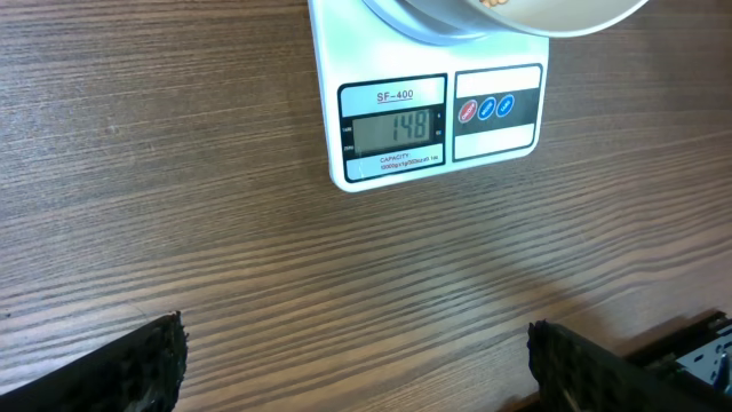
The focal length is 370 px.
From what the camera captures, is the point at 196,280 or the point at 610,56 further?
the point at 610,56

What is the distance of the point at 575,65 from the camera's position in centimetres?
27.5

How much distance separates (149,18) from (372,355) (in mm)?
244

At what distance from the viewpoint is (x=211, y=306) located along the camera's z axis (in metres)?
0.22

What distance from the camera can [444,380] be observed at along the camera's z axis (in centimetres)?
30.5

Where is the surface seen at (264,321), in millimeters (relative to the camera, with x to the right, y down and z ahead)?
(-65, 72, 233)

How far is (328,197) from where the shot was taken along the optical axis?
0.749ft

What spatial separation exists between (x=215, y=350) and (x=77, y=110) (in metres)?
0.15

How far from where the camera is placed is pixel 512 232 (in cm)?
29.3

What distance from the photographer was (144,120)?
0.18 meters

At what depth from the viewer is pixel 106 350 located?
0.235 feet

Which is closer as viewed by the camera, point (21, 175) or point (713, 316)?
point (21, 175)

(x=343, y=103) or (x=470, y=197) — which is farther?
(x=470, y=197)

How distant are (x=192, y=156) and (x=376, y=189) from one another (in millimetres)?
109

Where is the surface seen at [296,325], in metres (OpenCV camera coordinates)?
(-0.046, 0.077, 0.242)

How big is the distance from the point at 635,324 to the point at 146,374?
1.514 ft

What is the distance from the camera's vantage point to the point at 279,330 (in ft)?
0.78
